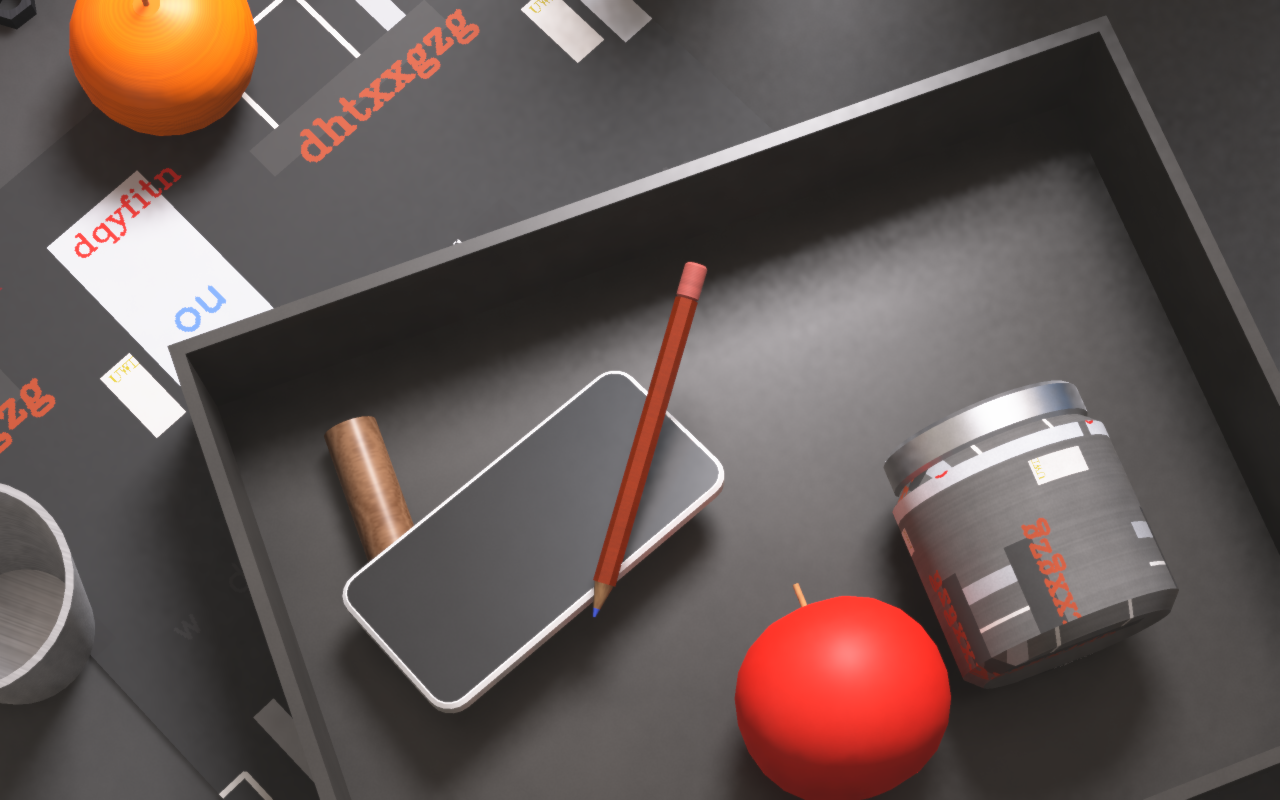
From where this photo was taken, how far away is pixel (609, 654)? Pixel (609, 654) sits about 92.3 cm away.
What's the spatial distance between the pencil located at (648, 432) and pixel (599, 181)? About 14.6 cm apart.
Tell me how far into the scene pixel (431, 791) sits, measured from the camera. 90.7 cm, roughly.
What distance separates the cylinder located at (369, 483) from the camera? The cylinder located at (369, 483) sits about 92.1 cm away.
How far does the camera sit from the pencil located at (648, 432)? I'd say 88.9 cm.
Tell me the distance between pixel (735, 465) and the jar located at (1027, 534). roughly 14.6 cm
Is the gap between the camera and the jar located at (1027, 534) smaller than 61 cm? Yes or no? No
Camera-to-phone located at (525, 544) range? About 90.3 cm.
